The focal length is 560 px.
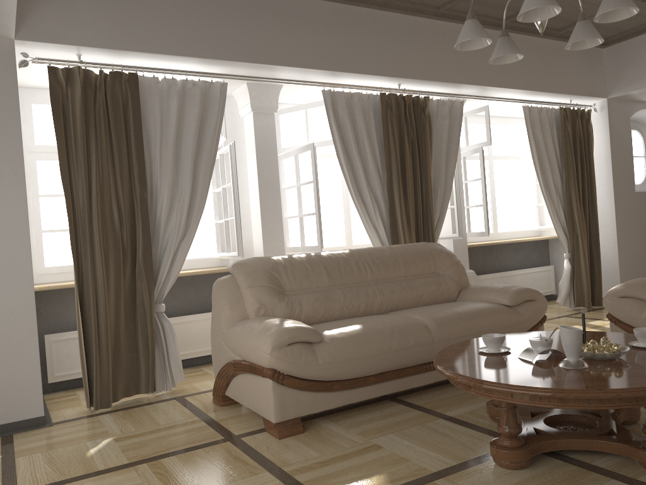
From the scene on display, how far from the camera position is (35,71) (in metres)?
3.90

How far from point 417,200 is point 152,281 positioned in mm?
2413

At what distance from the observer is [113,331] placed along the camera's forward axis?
12.0 ft

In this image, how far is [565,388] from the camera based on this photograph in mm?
1987

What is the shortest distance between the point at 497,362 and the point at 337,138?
267cm

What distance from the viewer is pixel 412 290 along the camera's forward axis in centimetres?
390

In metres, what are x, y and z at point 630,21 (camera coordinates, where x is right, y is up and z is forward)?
(3.05, 2.19, 5.54)

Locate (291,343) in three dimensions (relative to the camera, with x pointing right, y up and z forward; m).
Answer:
(-0.16, -0.52, 2.88)

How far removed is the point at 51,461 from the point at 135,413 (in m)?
0.73

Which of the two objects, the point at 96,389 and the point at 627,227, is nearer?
the point at 96,389

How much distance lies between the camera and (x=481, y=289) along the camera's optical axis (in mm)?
3979

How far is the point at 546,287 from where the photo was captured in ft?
22.3

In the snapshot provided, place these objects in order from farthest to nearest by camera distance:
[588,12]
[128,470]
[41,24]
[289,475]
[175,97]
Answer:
[588,12], [175,97], [41,24], [128,470], [289,475]

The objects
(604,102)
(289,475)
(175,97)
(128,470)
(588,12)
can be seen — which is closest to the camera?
(289,475)

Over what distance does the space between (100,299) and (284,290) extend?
3.90 ft

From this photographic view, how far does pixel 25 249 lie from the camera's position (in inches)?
130

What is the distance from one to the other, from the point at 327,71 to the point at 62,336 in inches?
112

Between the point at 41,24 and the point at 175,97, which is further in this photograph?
the point at 175,97

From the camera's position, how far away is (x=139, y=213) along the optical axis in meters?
3.76

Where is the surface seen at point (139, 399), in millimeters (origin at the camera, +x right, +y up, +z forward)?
(-1240, -1057, 3772)

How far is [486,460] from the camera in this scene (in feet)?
7.78

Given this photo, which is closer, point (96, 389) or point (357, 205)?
point (96, 389)

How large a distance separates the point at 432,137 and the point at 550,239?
248 cm
